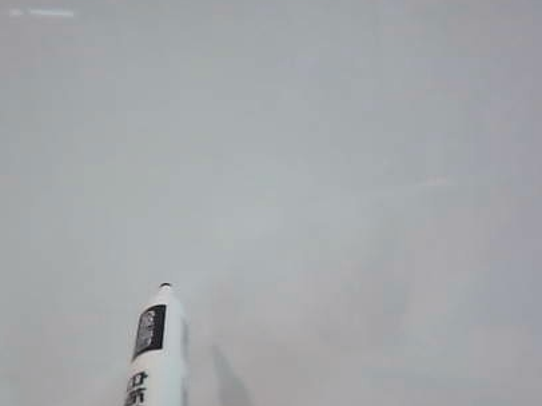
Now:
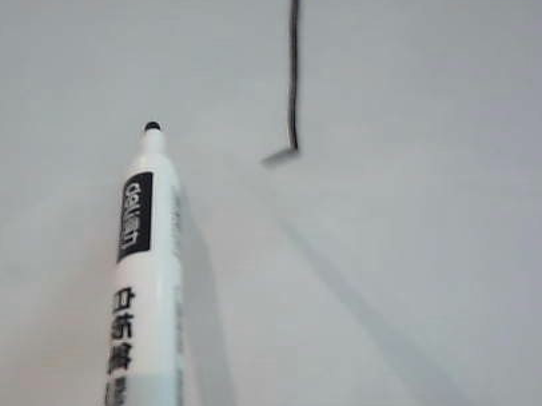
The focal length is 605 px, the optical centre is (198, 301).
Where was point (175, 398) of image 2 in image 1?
moved
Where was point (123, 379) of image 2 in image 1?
moved
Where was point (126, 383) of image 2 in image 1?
moved
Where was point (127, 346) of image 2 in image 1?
moved
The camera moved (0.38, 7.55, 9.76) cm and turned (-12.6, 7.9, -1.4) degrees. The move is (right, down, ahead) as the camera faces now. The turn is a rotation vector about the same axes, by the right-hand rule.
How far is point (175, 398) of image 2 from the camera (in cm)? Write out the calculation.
Match in image 1: it moved, so can't triangulate
Estimated depth ~ 11.1 cm
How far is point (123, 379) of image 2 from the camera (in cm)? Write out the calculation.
Match in image 1: it moved, so can't triangulate
Estimated depth ~ 10.9 cm
